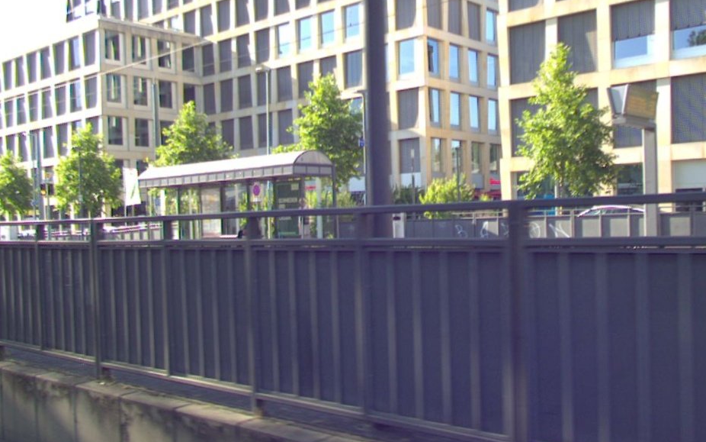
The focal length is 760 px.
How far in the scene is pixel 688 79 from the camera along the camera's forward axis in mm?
34081

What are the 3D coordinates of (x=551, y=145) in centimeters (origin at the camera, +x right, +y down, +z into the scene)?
(776, -285, 2965)

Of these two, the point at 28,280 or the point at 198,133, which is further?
the point at 198,133

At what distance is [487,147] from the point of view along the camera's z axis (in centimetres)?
6360

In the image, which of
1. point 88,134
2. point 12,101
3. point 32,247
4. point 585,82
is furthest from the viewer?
point 12,101

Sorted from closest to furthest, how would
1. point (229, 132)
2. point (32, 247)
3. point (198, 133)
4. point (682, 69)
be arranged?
1. point (32, 247)
2. point (682, 69)
3. point (198, 133)
4. point (229, 132)

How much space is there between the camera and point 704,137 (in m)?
33.6

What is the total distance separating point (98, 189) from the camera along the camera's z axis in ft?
183

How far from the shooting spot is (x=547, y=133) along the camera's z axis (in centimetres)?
3078

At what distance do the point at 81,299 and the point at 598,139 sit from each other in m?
27.9

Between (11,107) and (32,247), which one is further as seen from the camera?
(11,107)

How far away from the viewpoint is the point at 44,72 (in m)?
74.8

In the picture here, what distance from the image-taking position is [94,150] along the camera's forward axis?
56.6 m

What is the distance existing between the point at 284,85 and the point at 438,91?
15.7m

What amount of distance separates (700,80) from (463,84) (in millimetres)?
28677

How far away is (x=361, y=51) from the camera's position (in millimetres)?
3197

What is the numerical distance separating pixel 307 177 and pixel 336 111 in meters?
16.7

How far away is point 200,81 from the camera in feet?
248

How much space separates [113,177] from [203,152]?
12847 mm

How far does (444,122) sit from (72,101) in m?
35.5

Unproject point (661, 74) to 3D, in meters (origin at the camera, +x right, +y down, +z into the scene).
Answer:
(14.09, -6.49, 34.56)

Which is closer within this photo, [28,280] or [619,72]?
[28,280]

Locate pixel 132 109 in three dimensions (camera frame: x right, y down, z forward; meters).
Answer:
(-20.12, -9.85, 69.91)
